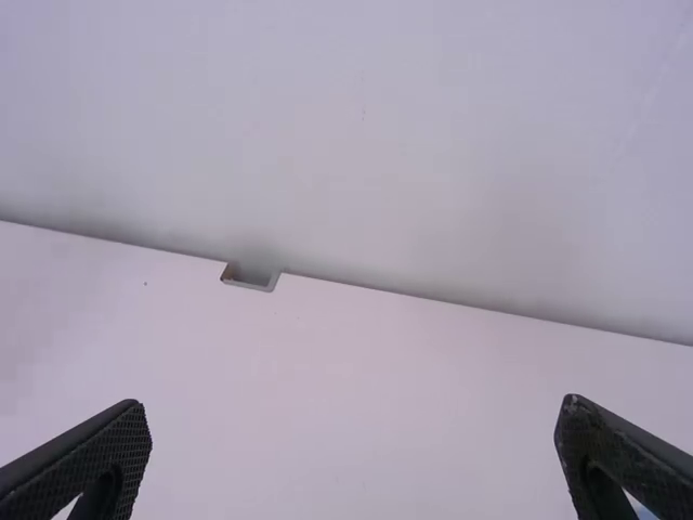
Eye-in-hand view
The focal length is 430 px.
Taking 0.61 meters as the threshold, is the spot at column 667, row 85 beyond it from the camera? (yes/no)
no
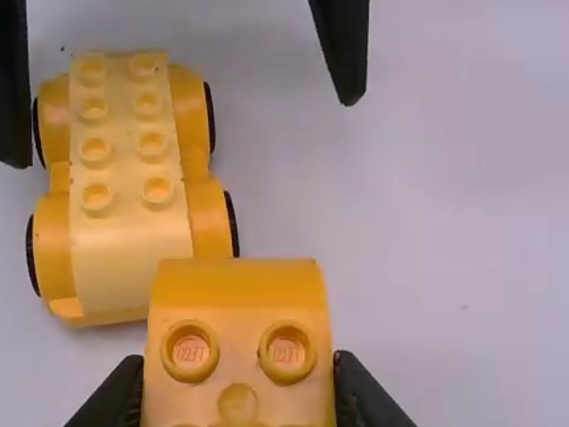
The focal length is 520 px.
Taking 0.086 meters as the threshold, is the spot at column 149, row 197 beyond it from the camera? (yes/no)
yes
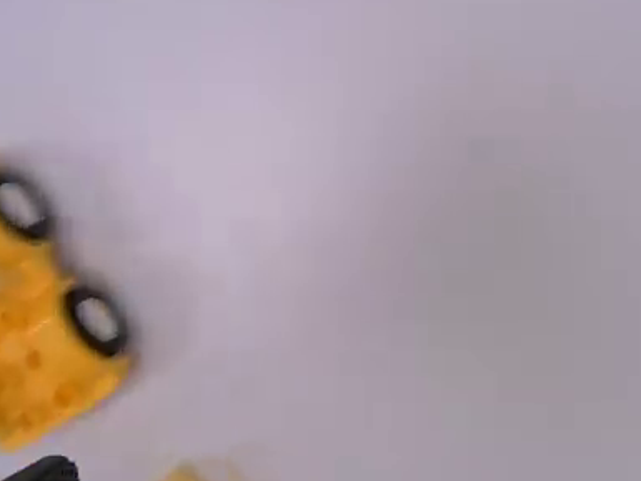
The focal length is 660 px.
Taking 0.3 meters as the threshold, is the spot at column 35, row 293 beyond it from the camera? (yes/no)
no
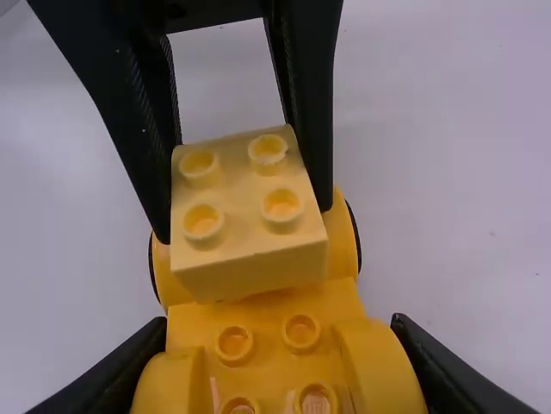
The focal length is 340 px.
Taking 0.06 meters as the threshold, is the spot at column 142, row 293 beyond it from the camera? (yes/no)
yes
